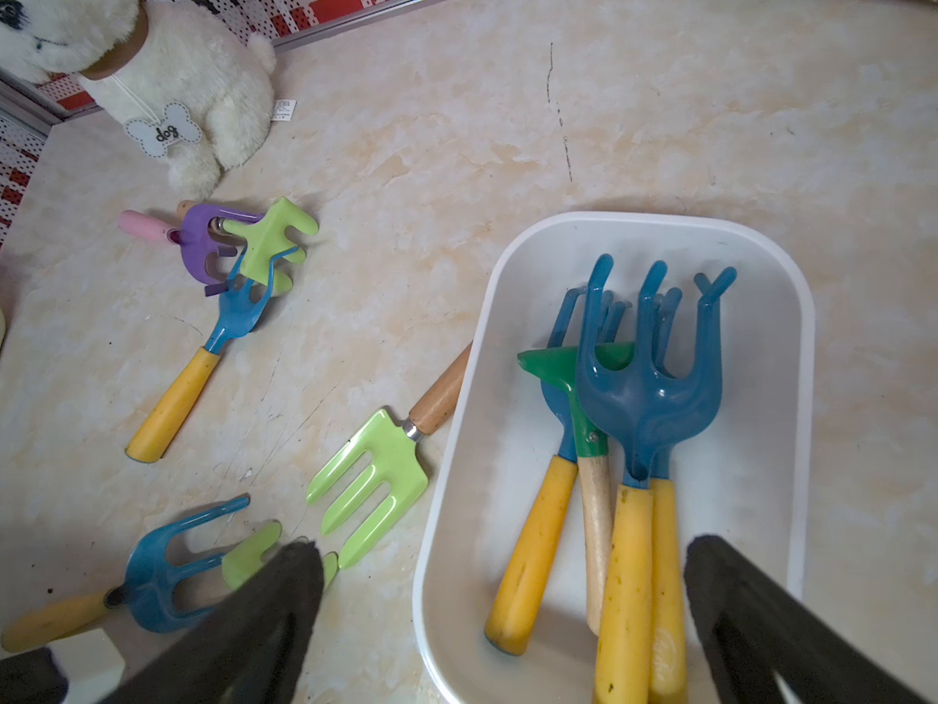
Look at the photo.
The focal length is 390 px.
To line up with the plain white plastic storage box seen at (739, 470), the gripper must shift right.
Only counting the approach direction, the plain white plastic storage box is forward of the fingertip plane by four inches.
